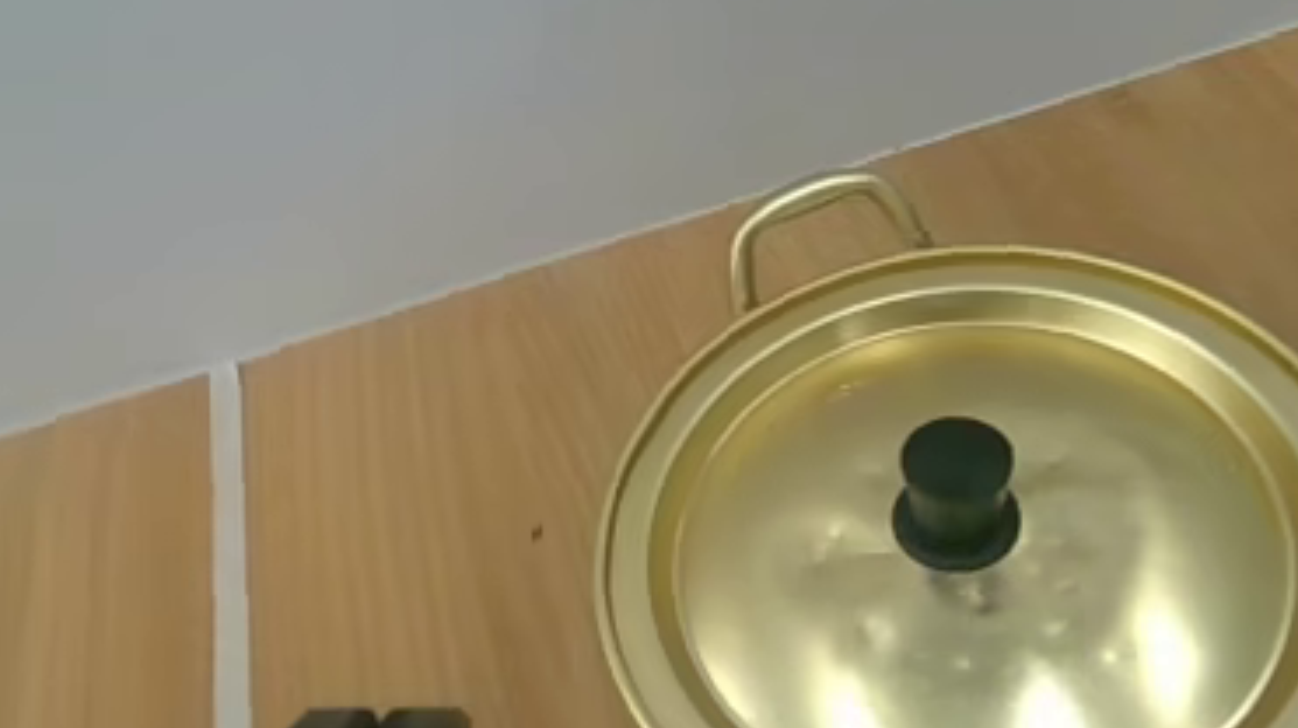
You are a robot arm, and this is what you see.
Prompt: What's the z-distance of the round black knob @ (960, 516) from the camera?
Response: ~28.5 cm

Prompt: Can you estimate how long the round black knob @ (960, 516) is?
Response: ~3.3 cm

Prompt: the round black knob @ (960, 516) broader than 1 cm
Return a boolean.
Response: true

